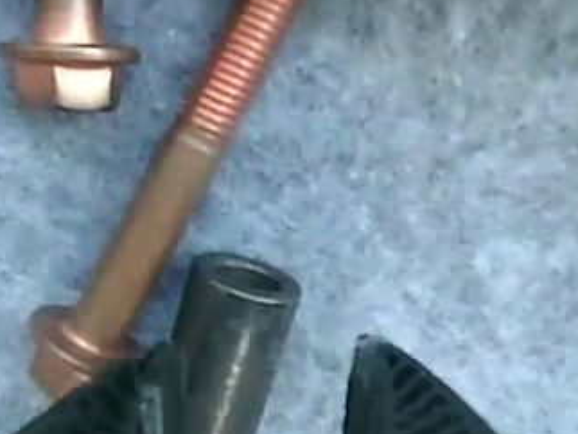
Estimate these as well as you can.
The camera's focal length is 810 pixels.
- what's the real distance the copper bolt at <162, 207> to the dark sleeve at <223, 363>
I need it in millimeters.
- 26 mm
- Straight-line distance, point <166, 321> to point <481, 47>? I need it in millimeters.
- I'd say 70 mm.
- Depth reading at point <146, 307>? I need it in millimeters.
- Roughly 139 mm from the viewpoint.
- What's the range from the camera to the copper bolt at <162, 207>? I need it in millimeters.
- It's roughly 128 mm from the lens.
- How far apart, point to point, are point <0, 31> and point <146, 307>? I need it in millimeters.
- Looks like 51 mm.
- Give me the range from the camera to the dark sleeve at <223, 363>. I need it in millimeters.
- I'd estimate 124 mm.
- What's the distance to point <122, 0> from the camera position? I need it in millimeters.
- I'd estimate 130 mm.
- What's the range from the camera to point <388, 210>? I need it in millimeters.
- It's roughly 135 mm from the lens.
